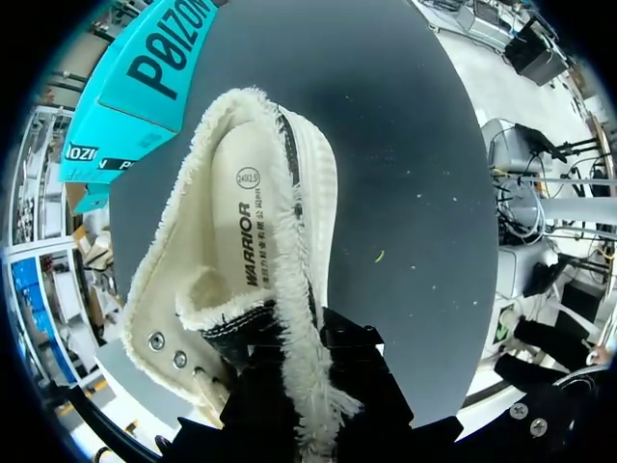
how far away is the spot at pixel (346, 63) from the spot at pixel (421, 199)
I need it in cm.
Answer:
roughly 18.6 cm
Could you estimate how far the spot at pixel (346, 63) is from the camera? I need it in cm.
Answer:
roughly 17.8 cm
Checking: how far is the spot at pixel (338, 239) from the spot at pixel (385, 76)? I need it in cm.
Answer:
roughly 20.0 cm
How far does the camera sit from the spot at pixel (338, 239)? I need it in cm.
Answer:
roughly 19.7 cm
